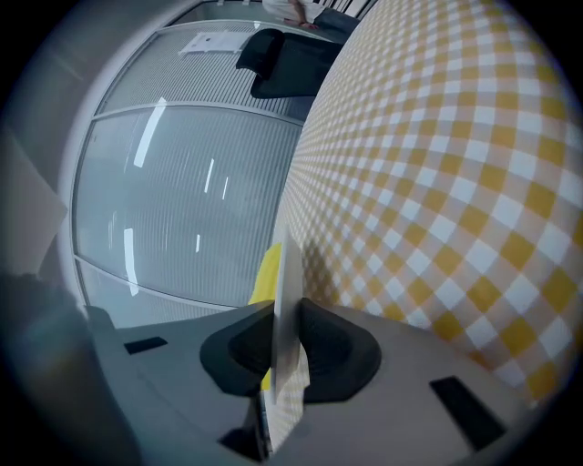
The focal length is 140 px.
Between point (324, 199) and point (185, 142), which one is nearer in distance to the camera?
point (324, 199)

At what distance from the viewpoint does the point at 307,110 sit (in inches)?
24.47

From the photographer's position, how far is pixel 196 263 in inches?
24.28

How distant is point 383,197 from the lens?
0.272 feet

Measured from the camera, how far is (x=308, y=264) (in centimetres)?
18.7

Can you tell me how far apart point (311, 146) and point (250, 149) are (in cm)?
48.6

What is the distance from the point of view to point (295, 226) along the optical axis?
0.930ft

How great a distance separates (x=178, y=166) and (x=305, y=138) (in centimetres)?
63.9

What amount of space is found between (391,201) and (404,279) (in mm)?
48

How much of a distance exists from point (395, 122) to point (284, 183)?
0.634 meters

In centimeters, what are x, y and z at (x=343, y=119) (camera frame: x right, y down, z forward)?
(6.7, -14.8, 14.3)

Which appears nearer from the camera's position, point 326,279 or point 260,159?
point 326,279

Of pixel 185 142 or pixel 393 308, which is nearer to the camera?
pixel 393 308

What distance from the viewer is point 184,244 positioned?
0.591 meters

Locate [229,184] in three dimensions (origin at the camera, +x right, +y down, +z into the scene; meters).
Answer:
(-0.303, -0.236, 0.607)

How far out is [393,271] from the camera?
0.067 meters

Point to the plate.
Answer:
[284,273]

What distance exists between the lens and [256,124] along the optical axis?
0.589 metres
